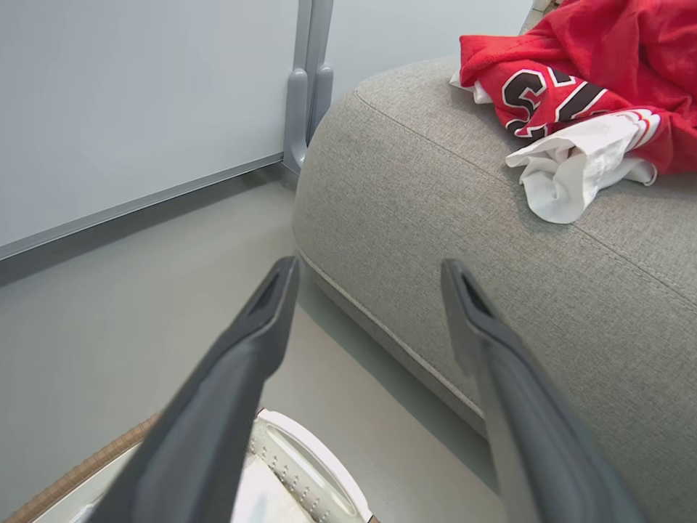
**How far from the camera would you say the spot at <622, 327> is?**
250 mm

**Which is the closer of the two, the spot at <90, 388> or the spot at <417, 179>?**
the spot at <417, 179>

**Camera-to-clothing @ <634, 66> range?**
236 mm

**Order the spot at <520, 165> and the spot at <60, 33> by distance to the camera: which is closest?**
the spot at <520, 165>

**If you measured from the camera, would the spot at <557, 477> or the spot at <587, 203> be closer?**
the spot at <557, 477>

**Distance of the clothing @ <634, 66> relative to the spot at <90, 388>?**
607 mm

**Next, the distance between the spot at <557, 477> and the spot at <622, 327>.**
262 mm

